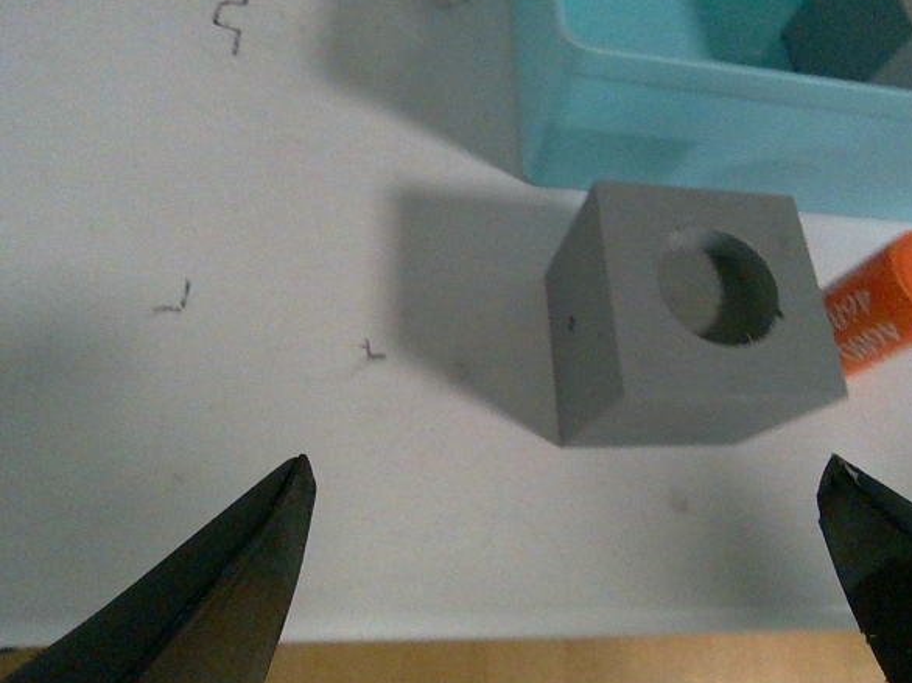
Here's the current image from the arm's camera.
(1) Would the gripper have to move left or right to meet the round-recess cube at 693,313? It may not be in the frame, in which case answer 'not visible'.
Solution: With the gripper as reference, the round-recess cube at 693,313 sits to the right.
